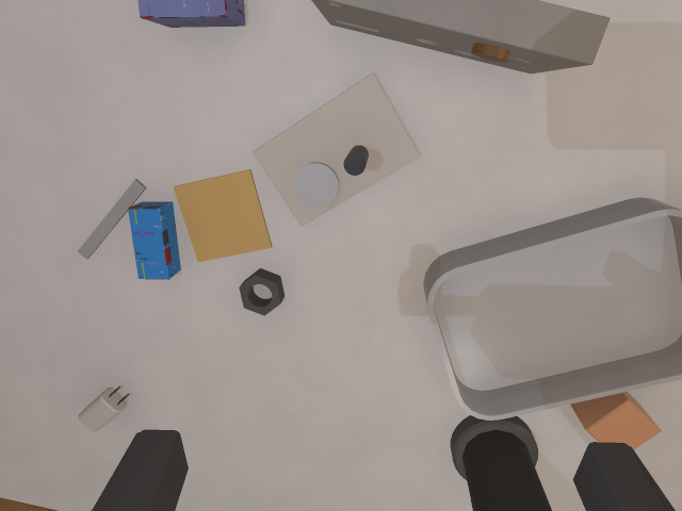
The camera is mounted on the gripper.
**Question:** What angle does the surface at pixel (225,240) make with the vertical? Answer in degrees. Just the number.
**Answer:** 90

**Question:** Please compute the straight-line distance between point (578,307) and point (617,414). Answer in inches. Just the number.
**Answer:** 4

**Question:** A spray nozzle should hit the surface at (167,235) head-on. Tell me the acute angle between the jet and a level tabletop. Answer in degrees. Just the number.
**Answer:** 2

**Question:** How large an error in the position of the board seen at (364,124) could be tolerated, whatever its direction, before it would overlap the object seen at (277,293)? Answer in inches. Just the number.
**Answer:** 2

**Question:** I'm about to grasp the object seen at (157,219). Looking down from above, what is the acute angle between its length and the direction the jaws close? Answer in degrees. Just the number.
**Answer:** 88

